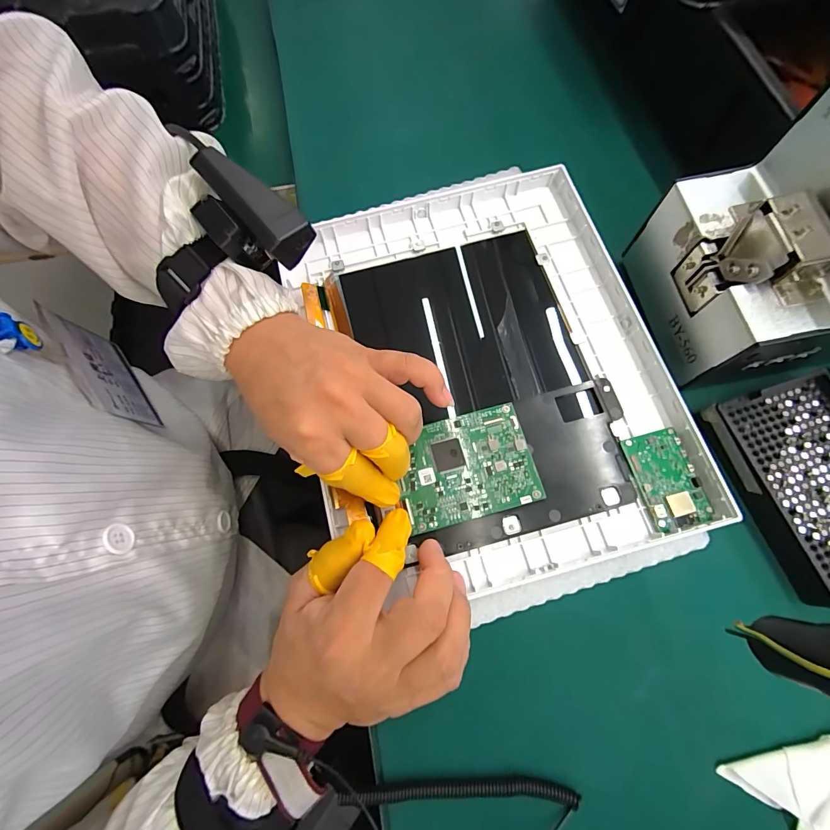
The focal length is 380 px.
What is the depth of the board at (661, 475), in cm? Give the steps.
Edges: (645, 434), (688, 529)
Physical span ~ 7.0 cm
Span in pixels = sqrt((688 - 645)**2 + (529 - 434)**2) = 104 px
Depth = focal length * physical span / span in pixels = 380 * 7.0 / 104 = 25.6 cm
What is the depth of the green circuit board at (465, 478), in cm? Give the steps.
Edges: (402, 491), (532, 453)
Physical span ~ 9.2 cm
Span in pixels = sqrt((532 - 402)**2 + (491 - 453)**2) = 135 px
Depth = focal length * physical span / span in pixels = 380 * 9.2 / 135 = 25.9 cm
